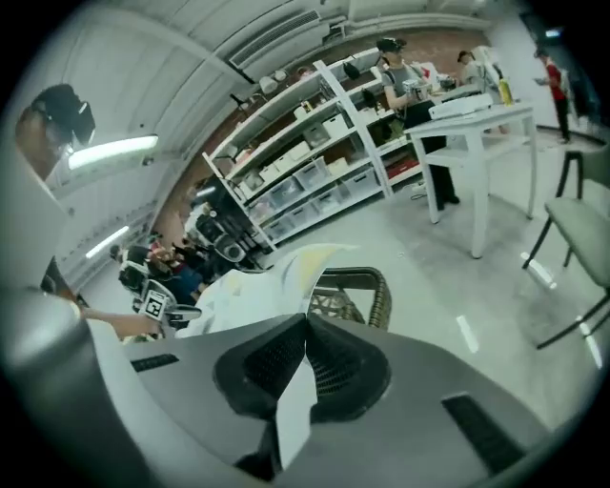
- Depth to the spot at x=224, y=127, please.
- It's about 1.99 meters away.
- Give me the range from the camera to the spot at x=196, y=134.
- Somewhere near 2.10 meters.
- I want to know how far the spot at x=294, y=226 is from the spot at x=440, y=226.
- Somewhere around 1.82 meters.
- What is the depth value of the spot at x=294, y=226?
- Looks like 2.23 meters.
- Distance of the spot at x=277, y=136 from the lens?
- It's 1.55 meters away.
